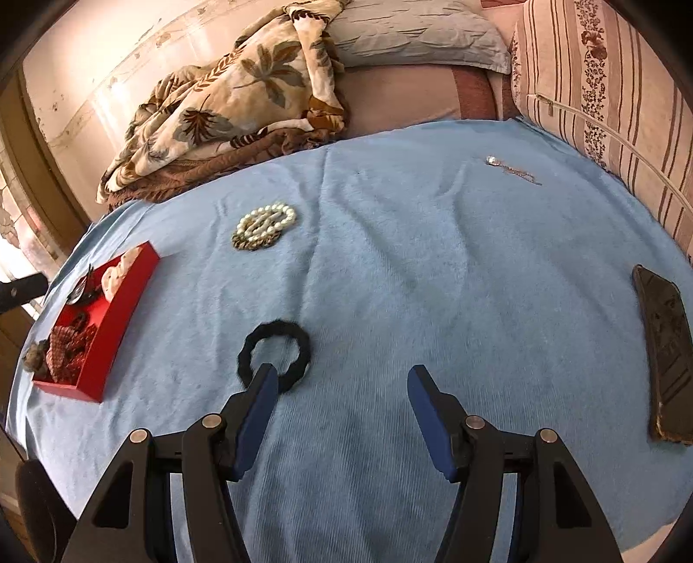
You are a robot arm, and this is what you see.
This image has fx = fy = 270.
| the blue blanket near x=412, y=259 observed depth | 21 centimeters |
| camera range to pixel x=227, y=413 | 8 centimeters |
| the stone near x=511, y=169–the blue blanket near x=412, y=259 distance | 23 centimeters |
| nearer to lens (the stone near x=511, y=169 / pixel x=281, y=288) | pixel x=281, y=288 |
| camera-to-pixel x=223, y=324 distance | 21 centimeters |
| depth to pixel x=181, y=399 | 17 centimeters |
